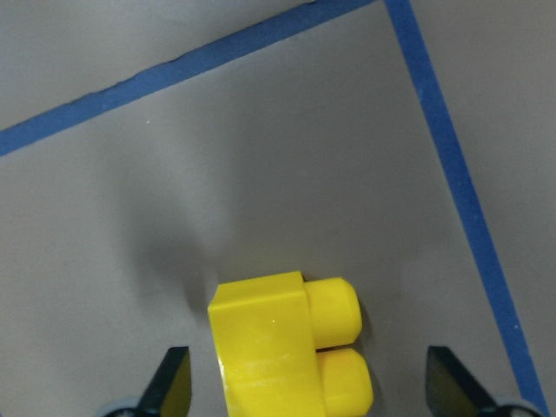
**Question:** hmm, the yellow block... left of my hand or right? Answer in a sentence.
**Answer:** Aligning the TCP with the yellow block requires a shift to the left.

**Question:** Give the up/down error between the gripper's forward axis and the yellow block, measured in the wrist camera view. Answer in a sentence.
**Answer:** In the wrist camera image, the vertical offset of the yellow block from the gripper's pointing line is 1.6 cm up.

**Question:** Camera-to-yellow block range? Answer in a sentence.
**Answer:** The yellow block has a depth from the camera of 15.1 cm.

